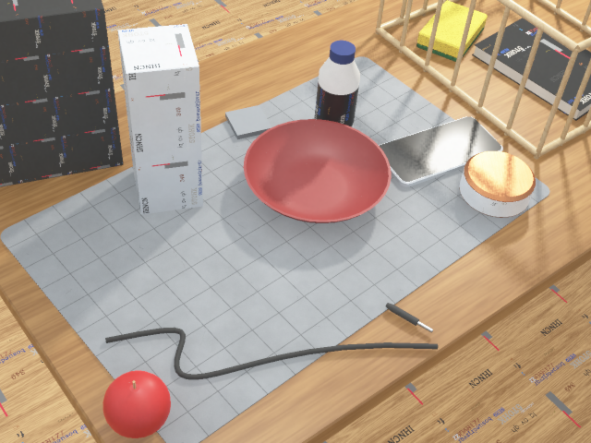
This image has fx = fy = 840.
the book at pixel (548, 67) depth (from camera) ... 1167 mm
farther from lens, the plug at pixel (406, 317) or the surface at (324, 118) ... the surface at (324, 118)
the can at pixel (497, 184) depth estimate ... 974 mm
